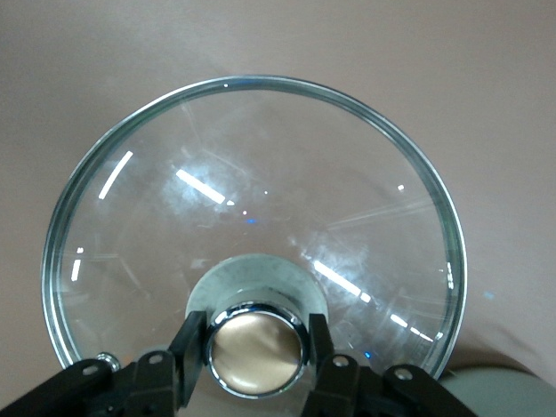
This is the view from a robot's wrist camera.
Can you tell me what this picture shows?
A clear round lid with a metallic-topped knob sits on a plain beige surface, with the black fingers of a gripper on either side of the knob.
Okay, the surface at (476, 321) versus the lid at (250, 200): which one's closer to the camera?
the lid at (250, 200)
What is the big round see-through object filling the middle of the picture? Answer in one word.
Lid
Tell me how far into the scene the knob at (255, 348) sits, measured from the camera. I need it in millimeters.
about 142 mm
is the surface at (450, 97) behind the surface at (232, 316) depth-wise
yes
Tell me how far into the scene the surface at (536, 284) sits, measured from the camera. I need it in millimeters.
about 386 mm
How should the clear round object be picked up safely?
Grip it gently but securely by the round knob in its centre and lift it slowly, since it may be breakable glass.
